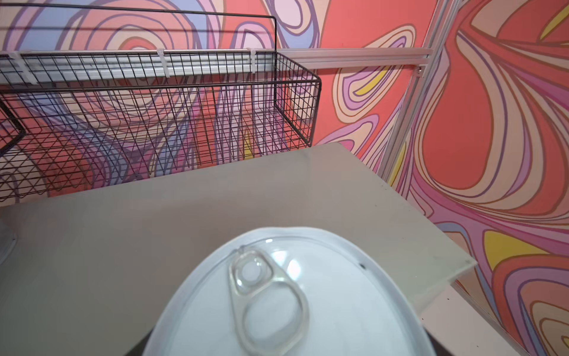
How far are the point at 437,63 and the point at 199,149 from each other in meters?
0.605

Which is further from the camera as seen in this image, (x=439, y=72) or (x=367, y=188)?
(x=439, y=72)

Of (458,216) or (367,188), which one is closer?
(367,188)

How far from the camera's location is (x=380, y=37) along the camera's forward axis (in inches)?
17.58

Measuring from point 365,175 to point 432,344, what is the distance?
20.4cm

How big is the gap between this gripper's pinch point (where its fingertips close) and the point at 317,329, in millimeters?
32

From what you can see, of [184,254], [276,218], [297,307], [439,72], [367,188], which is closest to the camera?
[297,307]

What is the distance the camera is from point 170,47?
320 mm

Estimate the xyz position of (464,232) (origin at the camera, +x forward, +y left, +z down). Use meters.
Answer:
(0.514, -0.461, 0.140)

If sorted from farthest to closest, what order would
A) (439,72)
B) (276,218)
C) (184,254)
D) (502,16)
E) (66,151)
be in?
1. (439,72)
2. (502,16)
3. (66,151)
4. (276,218)
5. (184,254)

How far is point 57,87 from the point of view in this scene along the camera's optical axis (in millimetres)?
260

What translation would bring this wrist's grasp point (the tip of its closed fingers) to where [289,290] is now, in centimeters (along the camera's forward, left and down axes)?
(-1.4, -0.2, -0.7)

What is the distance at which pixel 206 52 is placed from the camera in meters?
0.300

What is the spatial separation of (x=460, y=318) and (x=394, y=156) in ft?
1.352

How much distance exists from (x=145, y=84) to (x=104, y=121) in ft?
0.297

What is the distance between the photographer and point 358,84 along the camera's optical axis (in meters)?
0.491

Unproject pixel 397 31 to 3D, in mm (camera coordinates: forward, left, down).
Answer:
(453, -252, -306)

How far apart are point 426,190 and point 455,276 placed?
0.510 metres

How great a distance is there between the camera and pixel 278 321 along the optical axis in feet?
0.218

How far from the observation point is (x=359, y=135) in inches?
23.00

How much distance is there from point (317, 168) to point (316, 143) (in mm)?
289

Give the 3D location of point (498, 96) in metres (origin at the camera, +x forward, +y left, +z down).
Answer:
(0.405, -0.432, -0.150)

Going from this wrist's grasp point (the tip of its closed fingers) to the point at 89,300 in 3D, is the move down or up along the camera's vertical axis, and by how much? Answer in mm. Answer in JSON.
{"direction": "down", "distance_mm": 29}

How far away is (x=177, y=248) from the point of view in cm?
16.7

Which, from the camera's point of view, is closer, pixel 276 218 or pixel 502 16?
pixel 276 218

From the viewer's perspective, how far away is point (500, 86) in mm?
399

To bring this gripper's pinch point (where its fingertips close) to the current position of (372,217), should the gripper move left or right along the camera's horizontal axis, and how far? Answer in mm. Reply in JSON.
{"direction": "right", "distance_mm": 88}
